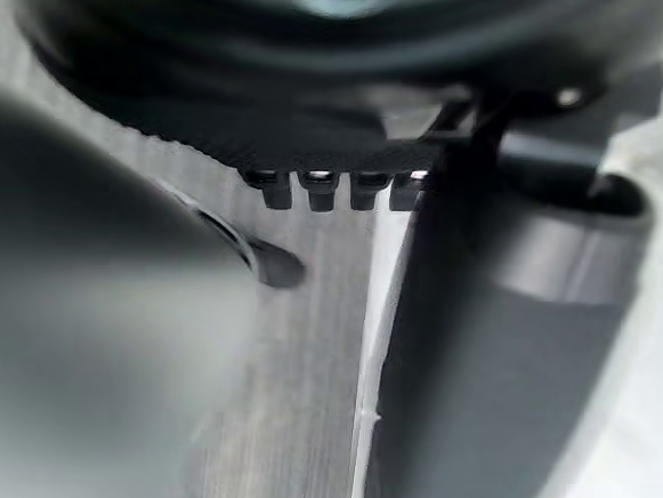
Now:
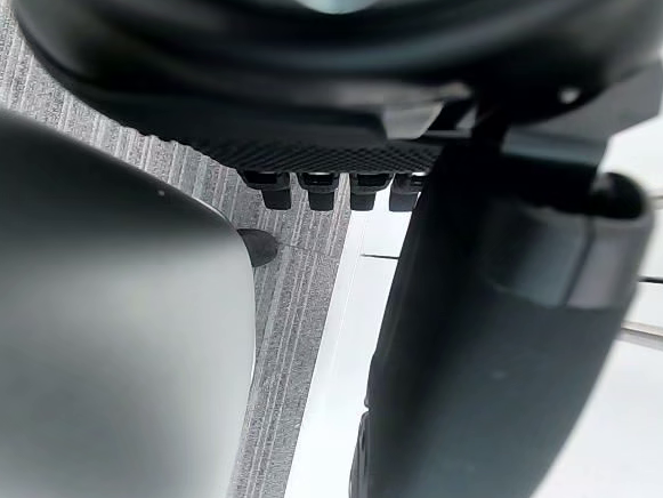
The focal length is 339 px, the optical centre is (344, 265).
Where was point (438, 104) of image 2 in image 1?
on the gripper
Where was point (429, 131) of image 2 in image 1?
on the gripper
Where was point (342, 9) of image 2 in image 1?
moved
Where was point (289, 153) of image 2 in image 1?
on the gripper
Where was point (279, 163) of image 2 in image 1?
on the gripper
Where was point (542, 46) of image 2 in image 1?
on the gripper
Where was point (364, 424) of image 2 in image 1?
on the gripper
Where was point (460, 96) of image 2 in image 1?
on the gripper
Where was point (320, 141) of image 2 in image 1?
on the gripper
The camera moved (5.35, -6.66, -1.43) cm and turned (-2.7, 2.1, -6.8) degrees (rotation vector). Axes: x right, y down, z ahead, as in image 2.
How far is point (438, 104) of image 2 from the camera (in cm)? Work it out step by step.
Match in image 1: it moves with the camera, so can't triangulate
Depth by eye ≈ 5.0 cm
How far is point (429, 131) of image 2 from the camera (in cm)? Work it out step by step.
Match in image 1: it moves with the camera, so can't triangulate
Depth by eye ≈ 5.6 cm
